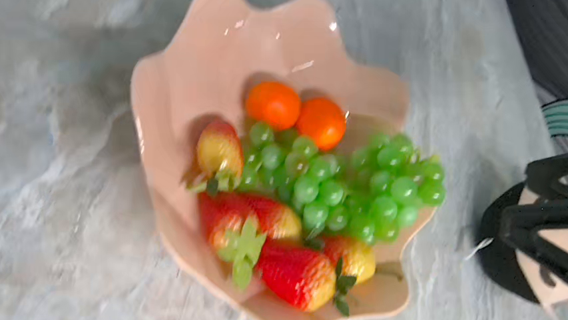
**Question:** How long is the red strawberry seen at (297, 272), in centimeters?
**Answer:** 5.5cm

